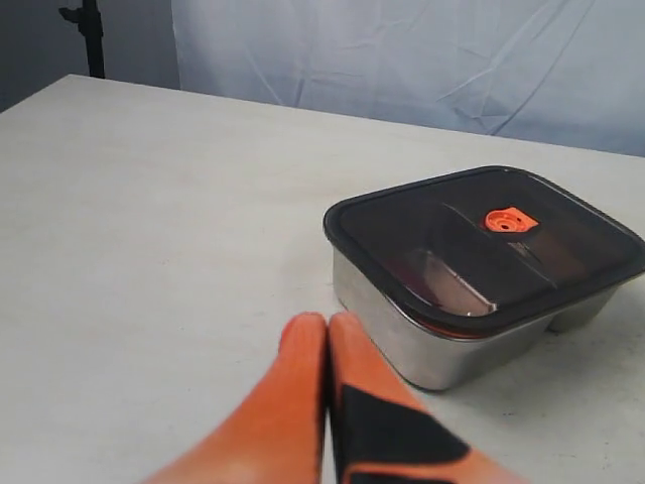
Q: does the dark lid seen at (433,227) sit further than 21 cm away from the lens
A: yep
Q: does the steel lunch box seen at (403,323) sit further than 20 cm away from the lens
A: yep
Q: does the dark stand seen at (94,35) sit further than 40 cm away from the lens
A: yep
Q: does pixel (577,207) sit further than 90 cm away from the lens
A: nope
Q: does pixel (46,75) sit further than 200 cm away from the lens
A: nope
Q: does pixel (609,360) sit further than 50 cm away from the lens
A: nope
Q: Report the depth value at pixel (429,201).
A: approx. 37.9 cm
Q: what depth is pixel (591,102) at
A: approx. 68.0 cm
